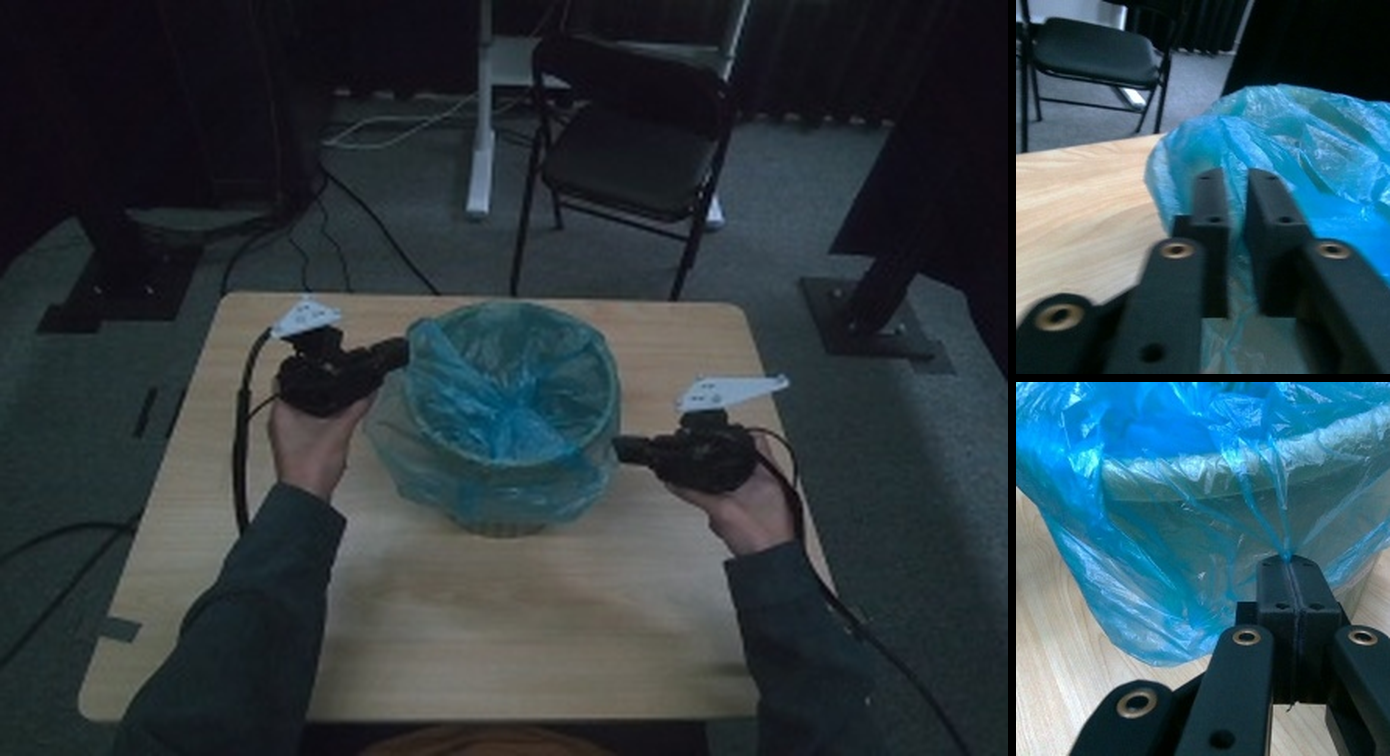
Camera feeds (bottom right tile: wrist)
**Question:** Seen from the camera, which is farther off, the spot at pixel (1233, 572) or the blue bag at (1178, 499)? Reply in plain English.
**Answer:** Of the spot at pixel (1233, 572) and the blue bag at (1178, 499), the one with the larger depth is the spot at pixel (1233, 572).

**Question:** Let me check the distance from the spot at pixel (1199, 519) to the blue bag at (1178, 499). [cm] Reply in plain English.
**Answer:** The 3D distance between the spot at pixel (1199, 519) and the blue bag at (1178, 499) comes to 0.9 cm.

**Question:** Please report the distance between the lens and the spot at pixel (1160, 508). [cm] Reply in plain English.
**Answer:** In camera coordinates, the spot at pixel (1160, 508) has a depth of 9.4 cm.

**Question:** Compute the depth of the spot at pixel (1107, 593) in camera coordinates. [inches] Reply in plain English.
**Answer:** From the lens, the spot at pixel (1107, 593) is about 6.2 in away.

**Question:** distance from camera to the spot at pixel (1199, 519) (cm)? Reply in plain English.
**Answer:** The estimated depth of the spot at pixel (1199, 519) from the camera is 9.6 cm.

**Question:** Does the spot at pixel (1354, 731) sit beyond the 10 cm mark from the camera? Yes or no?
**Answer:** no

